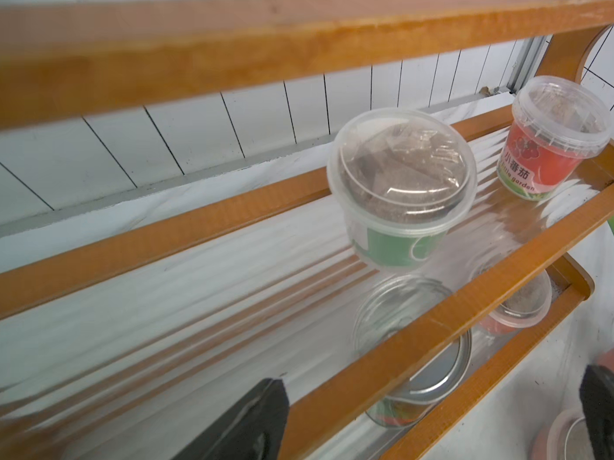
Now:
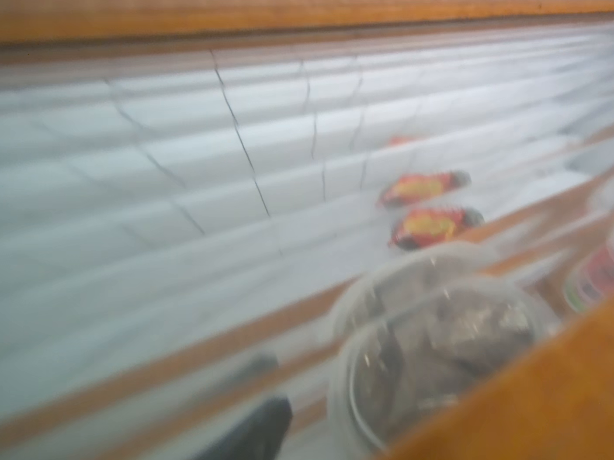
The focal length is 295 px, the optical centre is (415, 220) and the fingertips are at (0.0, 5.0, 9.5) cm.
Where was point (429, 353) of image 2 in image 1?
[392, 156]
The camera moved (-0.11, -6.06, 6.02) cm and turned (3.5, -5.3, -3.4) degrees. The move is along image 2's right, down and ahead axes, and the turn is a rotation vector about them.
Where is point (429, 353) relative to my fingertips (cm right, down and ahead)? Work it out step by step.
Same point in image 1: (392, 156)
Lens distortion: small, but non-square pixels can throw off triangulation
Depth ≈ 9.7 cm
Right of the camera ≈ 0.5 cm
Down from the camera ≈ 4.1 cm
From the fingertips = (right, down, depth) - fingertips = (0.5, 4.1, 9.7) - (0.0, 5.0, 9.5) = (0.5, -0.9, 0.2) cm
Between the fingers? maybe
